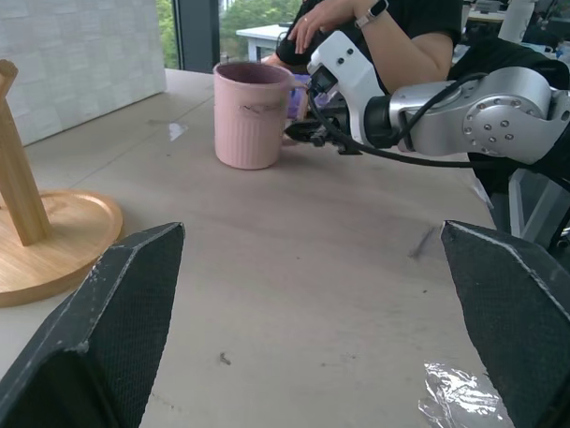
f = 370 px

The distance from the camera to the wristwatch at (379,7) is 59.9 centimetres.
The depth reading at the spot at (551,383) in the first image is 6.3 centimetres.
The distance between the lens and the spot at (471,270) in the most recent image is 8.7 centimetres.
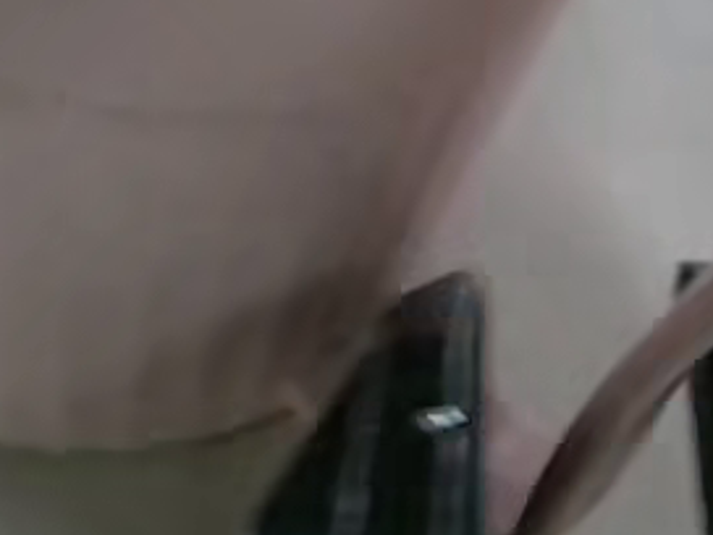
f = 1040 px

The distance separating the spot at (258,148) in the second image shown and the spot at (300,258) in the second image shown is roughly 1.5 centimetres.
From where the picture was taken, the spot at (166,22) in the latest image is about 6.3 centimetres away.
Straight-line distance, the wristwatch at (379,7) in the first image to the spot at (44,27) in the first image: 48.6 centimetres.
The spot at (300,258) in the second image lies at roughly 8.6 centimetres from the camera.
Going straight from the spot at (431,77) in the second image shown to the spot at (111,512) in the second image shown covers 5.6 centimetres.
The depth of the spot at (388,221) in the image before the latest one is 35.9 centimetres.
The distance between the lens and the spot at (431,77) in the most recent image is 7.4 centimetres.
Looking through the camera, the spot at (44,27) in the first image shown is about 42.2 centimetres away.
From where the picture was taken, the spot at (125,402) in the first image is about 6.6 centimetres away.
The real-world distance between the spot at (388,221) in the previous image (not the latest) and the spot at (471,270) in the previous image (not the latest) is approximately 27.8 centimetres.
